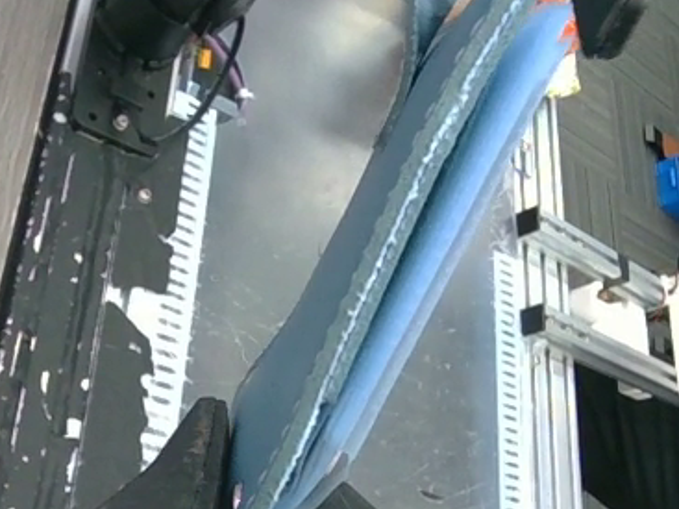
- Camera distance of the point at [335, 456]? Report lengths in meters. Roughly is fine.
- 0.09 m
- What's the depth to the point at [618, 100]? Report lengths in meters. Roughly is fine.
- 3.27 m
- What's the distance from my viewpoint to the point at [246, 326]? Report lengths in meters. Roughly is fine.
- 0.59 m
- How far from the camera would you say the point at [670, 434] is? Report lengths in meters. Roughly is fine.
- 1.06 m
- Of the point at [489, 50] and the point at [97, 304], is the latter farther from the camera?
- Yes
- Tell me the distance between the point at [652, 245] and the point at [335, 456]. Report lengths in meters. Roughly is fine.
- 3.18 m
- How far away does the point at [652, 245] sit from the point where this was shot? Report lengths in meters. Roughly is fine.
- 3.06 m
